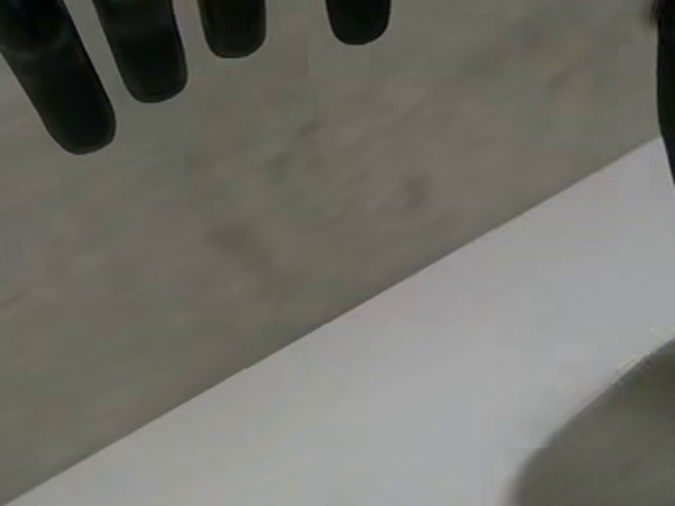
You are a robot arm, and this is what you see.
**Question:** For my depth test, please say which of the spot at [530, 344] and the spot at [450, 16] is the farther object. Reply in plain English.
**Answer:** That would be the spot at [450, 16].

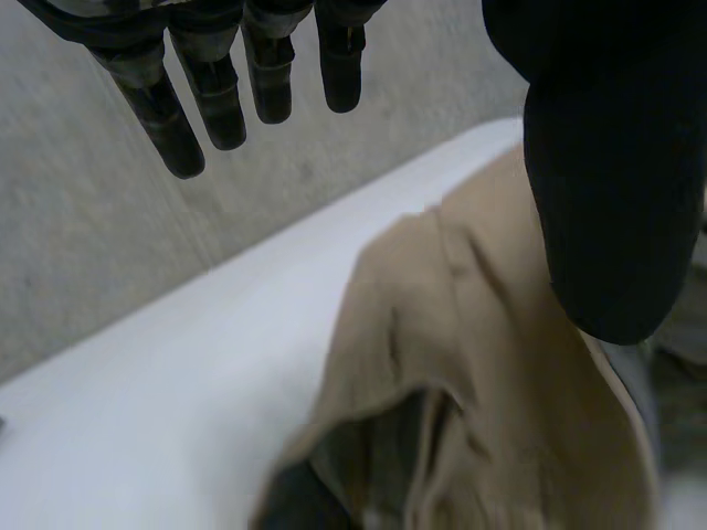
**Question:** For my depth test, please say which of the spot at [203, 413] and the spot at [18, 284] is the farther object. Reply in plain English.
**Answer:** That would be the spot at [18, 284].

